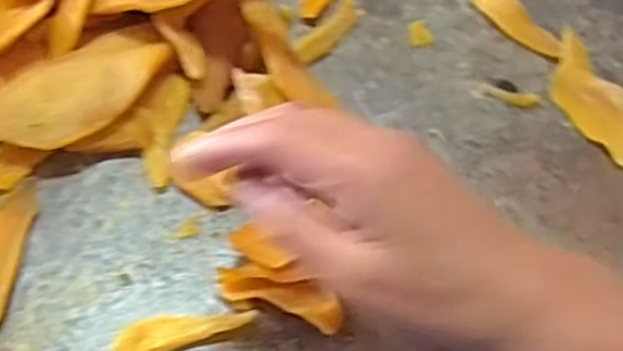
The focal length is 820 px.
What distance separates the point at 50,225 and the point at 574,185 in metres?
0.281

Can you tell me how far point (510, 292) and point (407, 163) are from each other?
0.055 m

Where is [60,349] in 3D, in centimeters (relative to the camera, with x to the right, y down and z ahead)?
(-12.1, 8.4, 38.4)

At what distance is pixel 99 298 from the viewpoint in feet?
1.310

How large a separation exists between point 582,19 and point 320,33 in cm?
16.8

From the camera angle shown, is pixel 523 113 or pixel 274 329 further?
pixel 523 113

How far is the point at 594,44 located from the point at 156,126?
0.900 ft

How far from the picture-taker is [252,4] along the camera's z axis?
18.75 inches

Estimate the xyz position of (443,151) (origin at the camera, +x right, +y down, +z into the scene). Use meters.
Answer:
(0.071, -0.013, 0.457)

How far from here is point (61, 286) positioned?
0.402 meters

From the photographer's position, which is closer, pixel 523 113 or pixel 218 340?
pixel 218 340

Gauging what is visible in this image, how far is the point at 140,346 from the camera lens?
381 mm

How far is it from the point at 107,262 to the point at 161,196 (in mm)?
48

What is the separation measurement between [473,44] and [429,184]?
253mm

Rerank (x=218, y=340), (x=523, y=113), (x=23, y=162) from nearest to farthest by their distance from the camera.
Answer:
1. (x=218, y=340)
2. (x=23, y=162)
3. (x=523, y=113)

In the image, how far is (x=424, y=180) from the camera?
28.6 cm

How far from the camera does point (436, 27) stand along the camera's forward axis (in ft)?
1.721

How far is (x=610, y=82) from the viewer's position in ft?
1.638

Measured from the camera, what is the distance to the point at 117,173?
445 mm

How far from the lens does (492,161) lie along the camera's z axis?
1.513 ft

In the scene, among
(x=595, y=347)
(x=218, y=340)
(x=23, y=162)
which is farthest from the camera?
(x=23, y=162)

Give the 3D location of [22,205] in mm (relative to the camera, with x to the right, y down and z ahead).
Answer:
(-155, 17, 424)

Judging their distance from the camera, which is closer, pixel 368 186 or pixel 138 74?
pixel 368 186
